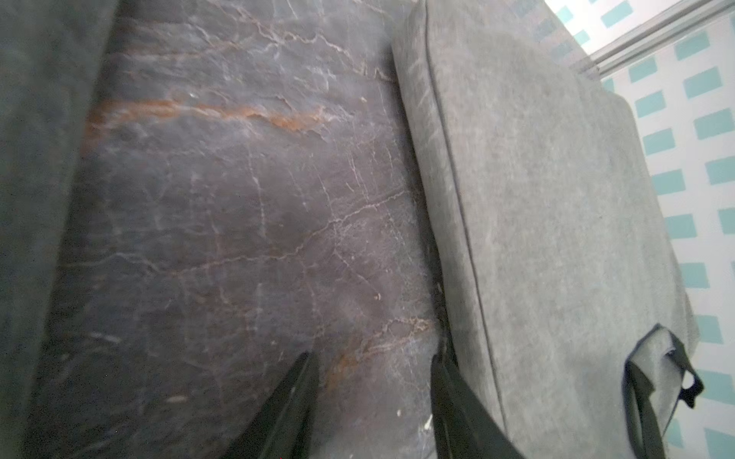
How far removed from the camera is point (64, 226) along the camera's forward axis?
69mm

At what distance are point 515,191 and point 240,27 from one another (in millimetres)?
146

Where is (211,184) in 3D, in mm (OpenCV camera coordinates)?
(-55, -13, 90)

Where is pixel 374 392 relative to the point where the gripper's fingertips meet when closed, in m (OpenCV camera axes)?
(0.002, 0.016, 0.014)

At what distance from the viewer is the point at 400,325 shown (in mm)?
122

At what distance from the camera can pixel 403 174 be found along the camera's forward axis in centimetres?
13.8

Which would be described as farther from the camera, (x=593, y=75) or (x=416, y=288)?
(x=593, y=75)

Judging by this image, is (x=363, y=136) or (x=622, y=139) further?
(x=622, y=139)

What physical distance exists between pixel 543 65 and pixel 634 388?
219 mm

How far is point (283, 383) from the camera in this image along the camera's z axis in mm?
77

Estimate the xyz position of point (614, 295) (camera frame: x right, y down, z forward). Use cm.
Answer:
(17.5, 4.8, 18.3)

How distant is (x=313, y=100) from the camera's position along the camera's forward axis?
11.7 cm

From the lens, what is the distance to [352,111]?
12.8 centimetres

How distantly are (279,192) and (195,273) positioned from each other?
39 mm

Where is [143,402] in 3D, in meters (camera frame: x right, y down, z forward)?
(-0.063, 0.046, 0.071)

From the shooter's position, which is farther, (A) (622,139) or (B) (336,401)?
(A) (622,139)

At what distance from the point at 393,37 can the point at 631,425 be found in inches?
10.60

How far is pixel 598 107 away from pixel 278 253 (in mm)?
312

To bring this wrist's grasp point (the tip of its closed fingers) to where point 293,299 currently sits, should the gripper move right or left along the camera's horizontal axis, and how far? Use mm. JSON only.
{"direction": "left", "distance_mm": 29}

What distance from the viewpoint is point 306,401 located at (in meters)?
0.088

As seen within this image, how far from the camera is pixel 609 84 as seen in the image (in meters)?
0.444

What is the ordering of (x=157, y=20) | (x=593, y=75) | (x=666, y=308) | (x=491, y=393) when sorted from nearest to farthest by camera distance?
(x=157, y=20)
(x=491, y=393)
(x=666, y=308)
(x=593, y=75)

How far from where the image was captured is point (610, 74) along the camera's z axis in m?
0.446

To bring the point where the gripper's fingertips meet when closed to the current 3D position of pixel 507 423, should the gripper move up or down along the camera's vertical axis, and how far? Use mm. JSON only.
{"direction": "down", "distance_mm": 29}

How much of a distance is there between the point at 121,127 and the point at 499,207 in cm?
15.0

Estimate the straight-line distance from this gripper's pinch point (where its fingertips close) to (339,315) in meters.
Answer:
0.023

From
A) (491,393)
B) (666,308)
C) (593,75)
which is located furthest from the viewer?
(593,75)
